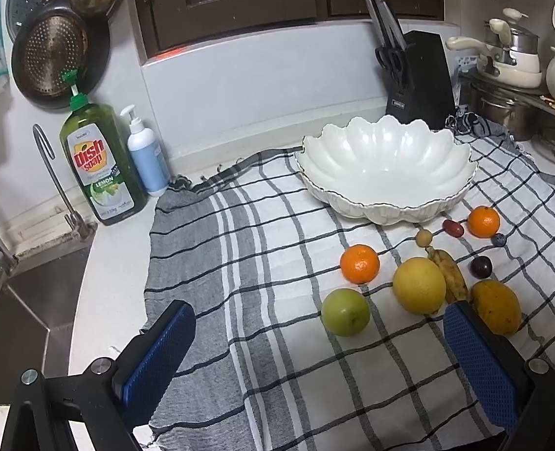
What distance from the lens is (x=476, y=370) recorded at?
70 mm

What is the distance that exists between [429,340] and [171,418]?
0.273 metres

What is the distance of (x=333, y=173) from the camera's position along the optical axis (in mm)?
506

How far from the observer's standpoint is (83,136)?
420mm

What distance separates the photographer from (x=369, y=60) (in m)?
0.586

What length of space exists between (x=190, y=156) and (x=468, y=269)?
551mm

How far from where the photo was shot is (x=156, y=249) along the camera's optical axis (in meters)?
0.442

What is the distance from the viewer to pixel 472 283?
0.297 meters

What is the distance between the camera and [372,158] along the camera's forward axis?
52.7 centimetres

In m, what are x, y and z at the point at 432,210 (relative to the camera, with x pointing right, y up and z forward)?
(0.189, 0.018, 0.331)

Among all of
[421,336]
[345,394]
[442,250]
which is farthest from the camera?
[442,250]

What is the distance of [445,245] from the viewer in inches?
13.80

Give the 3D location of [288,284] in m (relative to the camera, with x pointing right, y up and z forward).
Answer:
(0.013, -0.071, 0.356)

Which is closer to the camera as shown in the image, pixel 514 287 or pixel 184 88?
pixel 514 287

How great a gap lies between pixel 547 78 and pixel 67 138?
96.3 centimetres

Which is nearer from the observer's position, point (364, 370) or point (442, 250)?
point (364, 370)

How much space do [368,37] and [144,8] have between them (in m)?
0.491

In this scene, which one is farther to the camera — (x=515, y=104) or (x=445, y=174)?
(x=515, y=104)

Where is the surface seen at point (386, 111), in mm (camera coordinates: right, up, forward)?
(247, 266, 627)

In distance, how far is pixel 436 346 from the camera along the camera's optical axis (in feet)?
0.833

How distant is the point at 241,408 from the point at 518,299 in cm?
32.8

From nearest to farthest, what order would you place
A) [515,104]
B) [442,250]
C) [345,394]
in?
[345,394]
[442,250]
[515,104]

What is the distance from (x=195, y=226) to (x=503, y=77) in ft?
2.341
